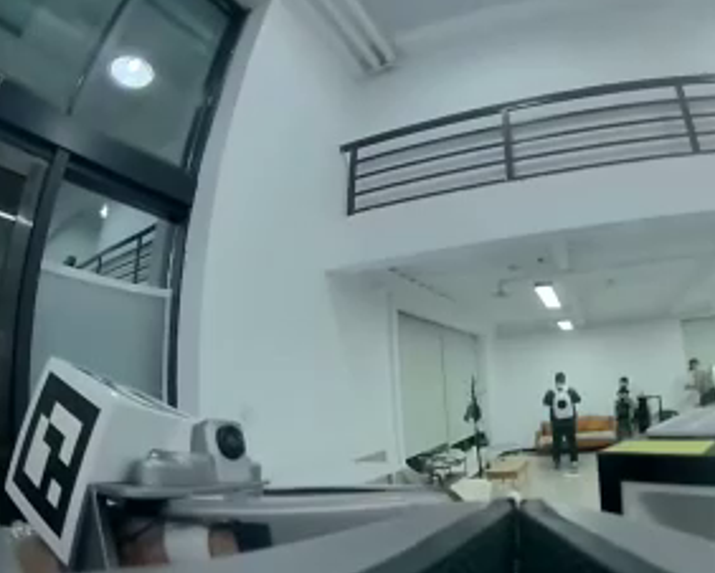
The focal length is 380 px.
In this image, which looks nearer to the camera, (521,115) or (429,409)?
(521,115)

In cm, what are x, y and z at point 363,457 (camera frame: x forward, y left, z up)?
(364.8, 1.6, -165.4)

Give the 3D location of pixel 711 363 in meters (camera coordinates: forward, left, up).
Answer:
(4.689, -6.162, -1.383)

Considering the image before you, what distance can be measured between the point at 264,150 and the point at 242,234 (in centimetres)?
74.9

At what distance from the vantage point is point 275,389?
2968mm

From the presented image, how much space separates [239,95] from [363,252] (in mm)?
1600

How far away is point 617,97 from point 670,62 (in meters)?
0.720

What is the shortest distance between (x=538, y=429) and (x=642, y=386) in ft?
7.430

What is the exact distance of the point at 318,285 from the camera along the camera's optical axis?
355.6 centimetres

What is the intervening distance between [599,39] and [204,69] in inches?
140.40

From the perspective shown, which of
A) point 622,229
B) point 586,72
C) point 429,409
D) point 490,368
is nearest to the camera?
point 622,229

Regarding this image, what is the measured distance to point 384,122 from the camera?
3965mm

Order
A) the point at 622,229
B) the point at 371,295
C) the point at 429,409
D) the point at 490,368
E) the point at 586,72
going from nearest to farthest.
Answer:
1. the point at 622,229
2. the point at 586,72
3. the point at 371,295
4. the point at 429,409
5. the point at 490,368

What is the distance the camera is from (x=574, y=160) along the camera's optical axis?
2710 millimetres

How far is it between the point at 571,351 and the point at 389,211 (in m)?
5.252

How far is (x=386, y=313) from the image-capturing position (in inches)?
174.70

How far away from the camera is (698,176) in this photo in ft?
6.322

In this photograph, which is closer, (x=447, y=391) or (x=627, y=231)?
(x=627, y=231)

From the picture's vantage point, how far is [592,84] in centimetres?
277.5

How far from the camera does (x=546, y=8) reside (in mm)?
3161

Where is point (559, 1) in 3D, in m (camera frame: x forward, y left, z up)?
(3.053, -1.744, 3.018)

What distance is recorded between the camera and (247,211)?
3.013m

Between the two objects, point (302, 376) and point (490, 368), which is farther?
point (490, 368)
